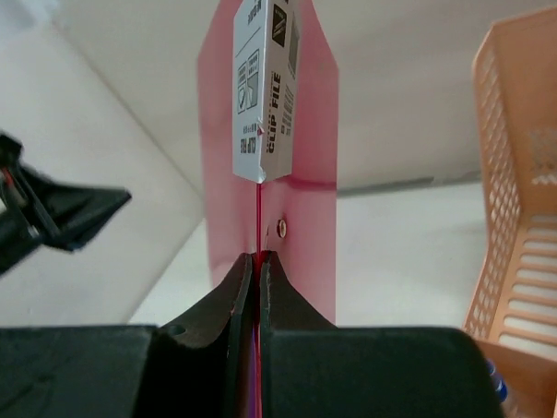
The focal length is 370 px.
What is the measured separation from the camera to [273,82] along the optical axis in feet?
0.423

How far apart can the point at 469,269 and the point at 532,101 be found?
0.727 ft

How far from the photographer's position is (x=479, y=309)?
1.306ft

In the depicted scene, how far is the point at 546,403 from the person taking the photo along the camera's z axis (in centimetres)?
30.8

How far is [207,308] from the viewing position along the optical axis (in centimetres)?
8.8

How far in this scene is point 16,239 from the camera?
0.379 metres

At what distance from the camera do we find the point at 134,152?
34.68 inches

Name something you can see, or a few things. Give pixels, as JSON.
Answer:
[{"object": "pink folder", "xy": [314, 137]}]

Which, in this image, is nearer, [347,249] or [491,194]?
[491,194]

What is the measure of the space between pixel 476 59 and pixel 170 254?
0.793 m

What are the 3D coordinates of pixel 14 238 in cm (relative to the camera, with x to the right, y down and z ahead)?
(-28.0, 3.1, 37.8)

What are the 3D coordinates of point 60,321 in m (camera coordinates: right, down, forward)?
(-0.441, 0.228, 0.722)

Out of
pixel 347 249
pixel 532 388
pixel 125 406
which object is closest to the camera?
pixel 125 406

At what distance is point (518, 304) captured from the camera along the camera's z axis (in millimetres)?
427

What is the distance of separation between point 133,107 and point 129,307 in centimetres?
47.7

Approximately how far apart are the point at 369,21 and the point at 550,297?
437 mm

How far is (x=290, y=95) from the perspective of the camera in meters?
0.139

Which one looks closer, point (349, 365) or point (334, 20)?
point (349, 365)
